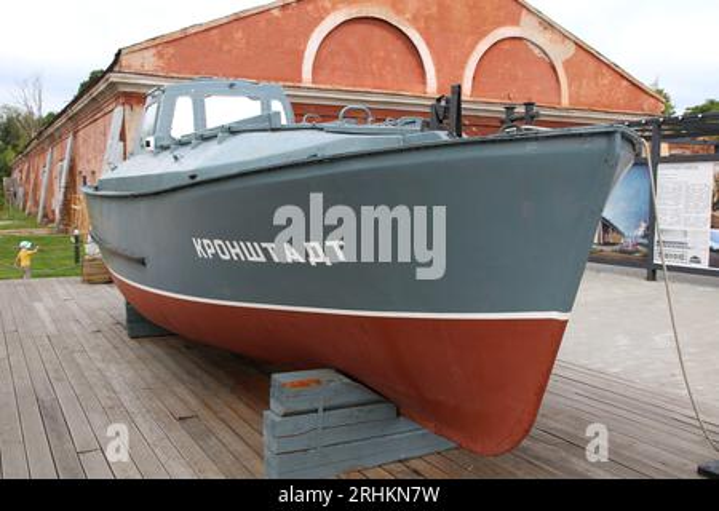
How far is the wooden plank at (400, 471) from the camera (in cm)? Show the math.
Edges: (383, 470), (418, 470)
True size ≈ 17.1 cm
Size in pixels = 418 − 383 = 35 px
Focal length ≈ 680 px
Depth = focal length × true size / size in pixels = 680 × 17.1 / 35 = 332.2 cm
